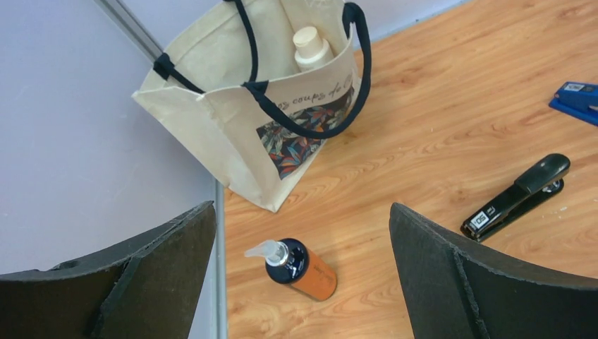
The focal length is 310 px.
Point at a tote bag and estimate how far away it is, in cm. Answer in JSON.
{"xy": [249, 112], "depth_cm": 43.0}
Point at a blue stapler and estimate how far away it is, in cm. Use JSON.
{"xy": [574, 102], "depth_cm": 45.1}
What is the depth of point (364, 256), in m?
0.468
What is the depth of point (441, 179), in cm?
48.8
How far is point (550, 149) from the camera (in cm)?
45.0
